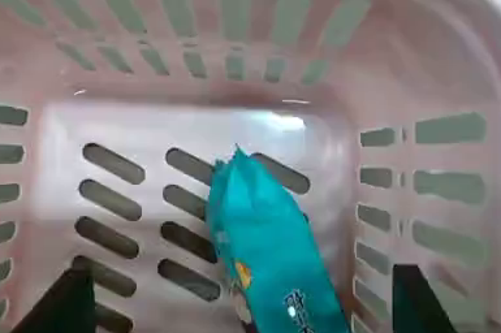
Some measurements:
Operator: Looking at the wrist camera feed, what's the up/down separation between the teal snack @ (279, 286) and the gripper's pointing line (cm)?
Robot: down: 3.0 cm
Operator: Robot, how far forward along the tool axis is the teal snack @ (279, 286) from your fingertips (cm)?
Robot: about 4.6 cm
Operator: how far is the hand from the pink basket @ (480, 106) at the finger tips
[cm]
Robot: about 8.6 cm
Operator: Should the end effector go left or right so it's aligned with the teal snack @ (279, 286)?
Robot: right
